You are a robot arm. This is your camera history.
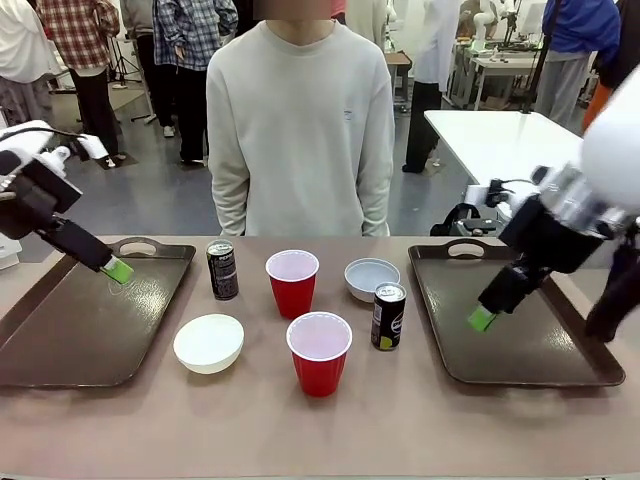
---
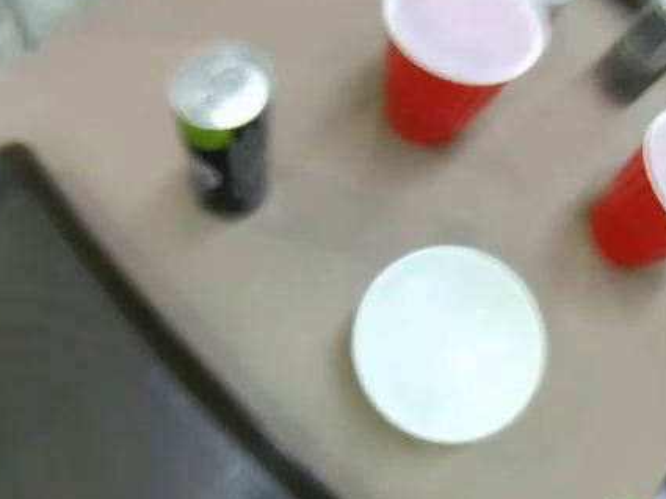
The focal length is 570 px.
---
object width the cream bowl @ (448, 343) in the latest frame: 12.8 centimetres
